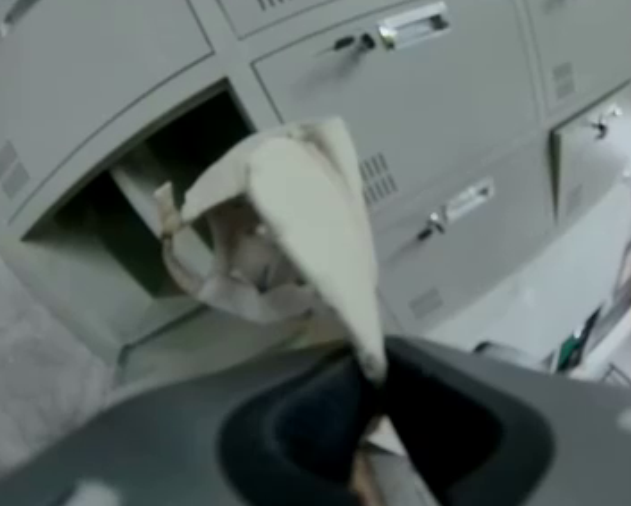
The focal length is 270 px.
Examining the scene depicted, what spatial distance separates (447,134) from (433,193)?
94mm

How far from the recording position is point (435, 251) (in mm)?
437

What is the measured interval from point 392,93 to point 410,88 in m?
0.028

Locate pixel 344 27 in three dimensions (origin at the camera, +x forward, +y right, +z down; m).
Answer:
(0.249, 0.022, -0.262)

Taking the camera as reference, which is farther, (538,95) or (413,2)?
(538,95)

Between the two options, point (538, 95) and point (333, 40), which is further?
point (538, 95)

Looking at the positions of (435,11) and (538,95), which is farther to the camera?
(538,95)

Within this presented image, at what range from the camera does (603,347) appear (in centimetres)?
358.8

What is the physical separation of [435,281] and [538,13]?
0.525 m

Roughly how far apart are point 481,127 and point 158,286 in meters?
0.713

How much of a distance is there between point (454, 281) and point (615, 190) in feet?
1.974

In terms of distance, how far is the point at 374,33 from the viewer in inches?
10.01

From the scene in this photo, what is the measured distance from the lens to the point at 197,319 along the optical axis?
1.353ft

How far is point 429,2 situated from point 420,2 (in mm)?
14

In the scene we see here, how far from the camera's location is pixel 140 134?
29.2cm

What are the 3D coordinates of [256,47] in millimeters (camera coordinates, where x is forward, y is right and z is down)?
(252, -77, -225)

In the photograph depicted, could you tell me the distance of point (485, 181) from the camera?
1.258 feet

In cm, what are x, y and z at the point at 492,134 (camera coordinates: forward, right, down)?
(34.2, 28.0, -18.5)

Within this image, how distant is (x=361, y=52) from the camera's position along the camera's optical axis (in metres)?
0.266

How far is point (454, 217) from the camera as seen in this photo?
40.9cm

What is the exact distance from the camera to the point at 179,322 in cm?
42.1
